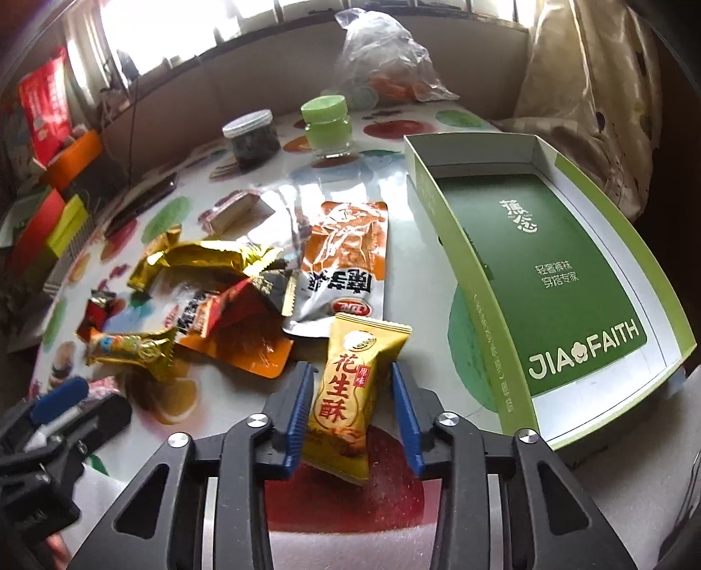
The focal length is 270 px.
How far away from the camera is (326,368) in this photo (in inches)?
4.53

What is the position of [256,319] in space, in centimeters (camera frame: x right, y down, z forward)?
(-5.4, 1.2, 14.9)

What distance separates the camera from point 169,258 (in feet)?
0.63

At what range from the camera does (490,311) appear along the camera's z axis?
4.23 inches

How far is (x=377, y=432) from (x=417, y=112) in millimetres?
434

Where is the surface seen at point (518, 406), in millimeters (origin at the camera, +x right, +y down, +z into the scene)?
(66, 42, 84)

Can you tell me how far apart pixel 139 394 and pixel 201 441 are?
0.416 feet

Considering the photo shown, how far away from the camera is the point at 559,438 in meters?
0.09

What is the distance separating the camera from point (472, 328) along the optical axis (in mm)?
133

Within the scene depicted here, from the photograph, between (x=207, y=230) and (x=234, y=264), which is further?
(x=207, y=230)

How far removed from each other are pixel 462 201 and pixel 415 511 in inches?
8.13

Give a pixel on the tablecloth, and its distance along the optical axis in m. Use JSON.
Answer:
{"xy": [405, 500], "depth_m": 0.092}

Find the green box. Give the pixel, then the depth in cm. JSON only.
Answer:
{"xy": [570, 281], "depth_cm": 13.2}

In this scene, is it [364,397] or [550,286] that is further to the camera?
[550,286]

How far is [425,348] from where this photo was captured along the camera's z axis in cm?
13.2

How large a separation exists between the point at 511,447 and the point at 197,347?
0.556ft

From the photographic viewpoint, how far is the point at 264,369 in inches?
5.20

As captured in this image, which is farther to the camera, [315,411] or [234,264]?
[234,264]

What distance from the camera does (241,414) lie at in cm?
12.7
